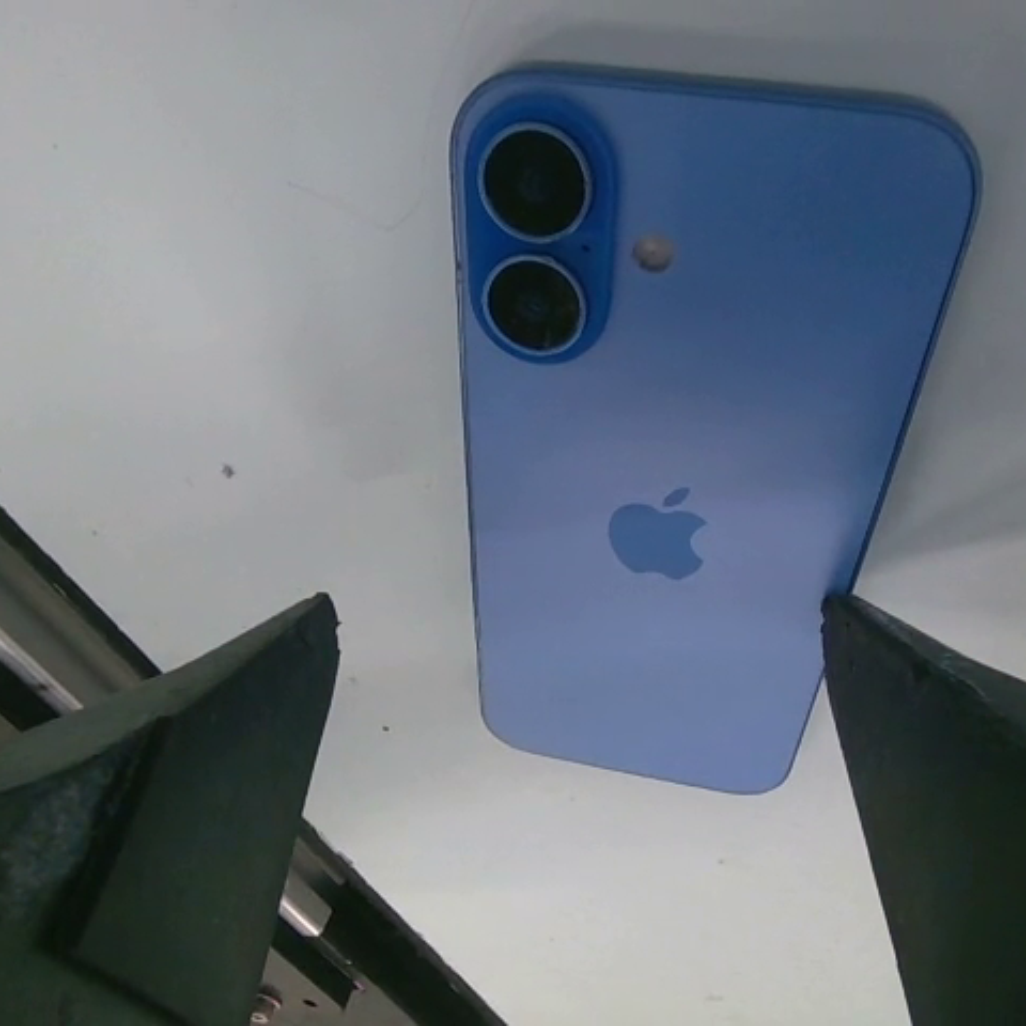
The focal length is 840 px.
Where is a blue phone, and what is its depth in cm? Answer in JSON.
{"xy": [710, 268], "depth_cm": 11.8}
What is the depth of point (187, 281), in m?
0.144
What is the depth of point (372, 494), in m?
0.166
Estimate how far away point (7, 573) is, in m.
0.222
